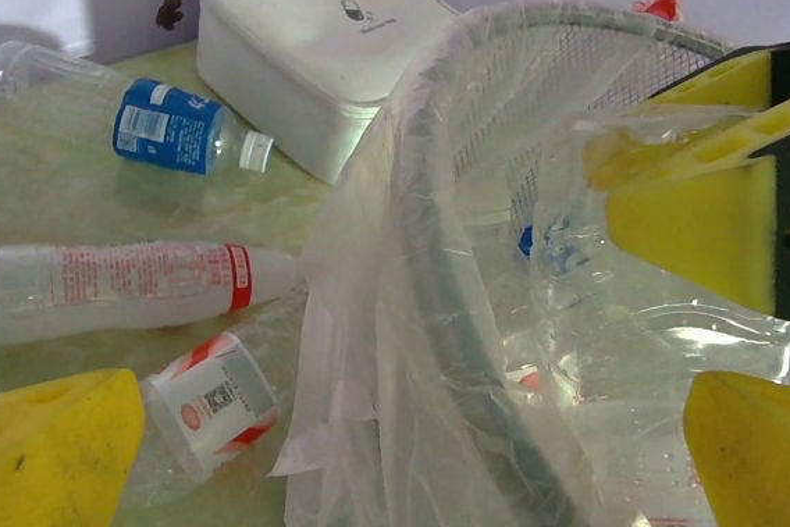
After a left-right flip of the image, is the QR-code bottle @ (224, 394) to the left or right of the white-labelled bottle @ (45, 291)?
left

Between the white-labelled bottle @ (45, 291) and the image centre, which has the larger pixel x-coordinate, the centre or the object?
the centre

